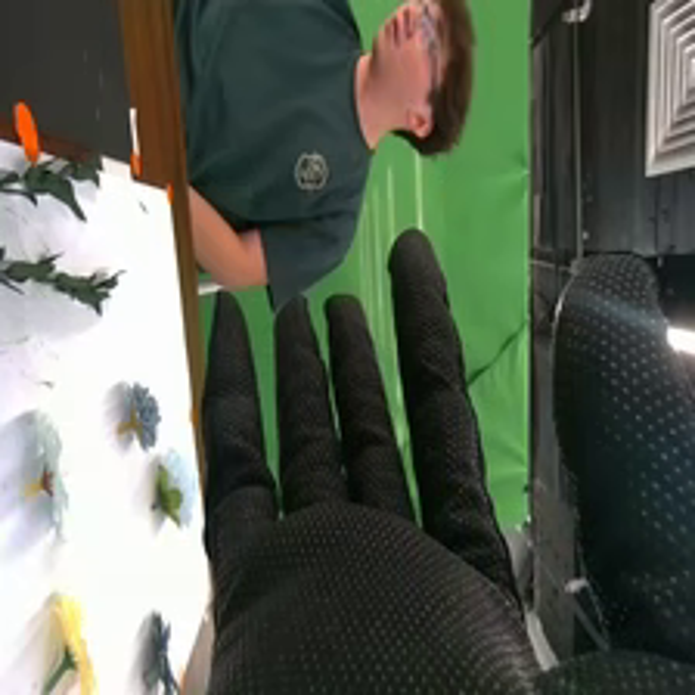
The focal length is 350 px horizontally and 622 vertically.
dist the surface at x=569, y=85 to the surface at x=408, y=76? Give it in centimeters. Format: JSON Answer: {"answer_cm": 222}
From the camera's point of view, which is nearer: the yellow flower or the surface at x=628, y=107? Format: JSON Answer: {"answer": "yellow flower"}
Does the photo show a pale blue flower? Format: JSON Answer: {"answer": true}
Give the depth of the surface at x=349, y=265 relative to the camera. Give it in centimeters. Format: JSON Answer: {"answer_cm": 141}
